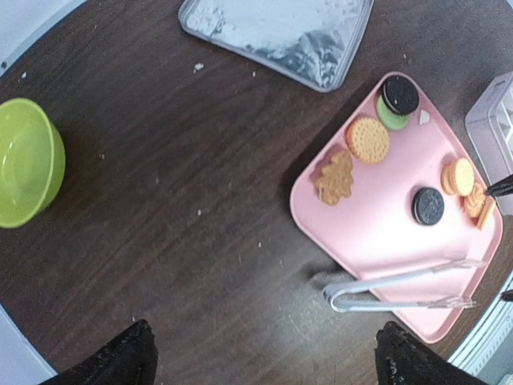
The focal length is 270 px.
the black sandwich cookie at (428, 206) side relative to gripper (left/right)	right
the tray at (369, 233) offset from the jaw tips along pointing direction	17 cm
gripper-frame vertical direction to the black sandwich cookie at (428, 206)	down
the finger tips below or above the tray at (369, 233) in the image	below
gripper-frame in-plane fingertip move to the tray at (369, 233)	right: 11 cm and down: 6 cm
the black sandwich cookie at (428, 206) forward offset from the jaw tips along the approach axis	18 cm
